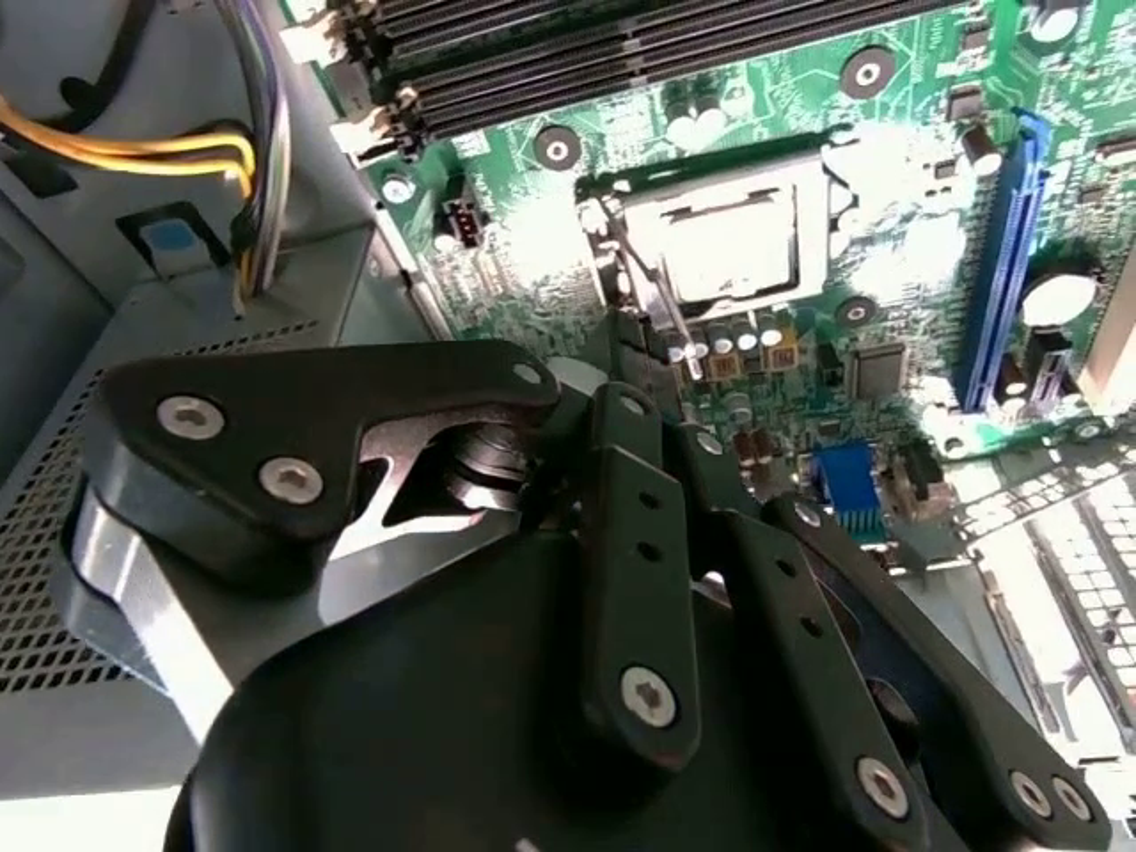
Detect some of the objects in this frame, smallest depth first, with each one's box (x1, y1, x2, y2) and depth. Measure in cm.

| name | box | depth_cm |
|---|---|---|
| perforated metal power supply | [0, 229, 422, 799] | 11.7 |
| yellow cable | [0, 96, 256, 176] | 13.9 |
| green motherboard | [362, 0, 1136, 458] | 19.4 |
| blue expansion slot | [953, 110, 1051, 414] | 20.2 |
| blue expansion slot | [811, 442, 888, 543] | 26.1 |

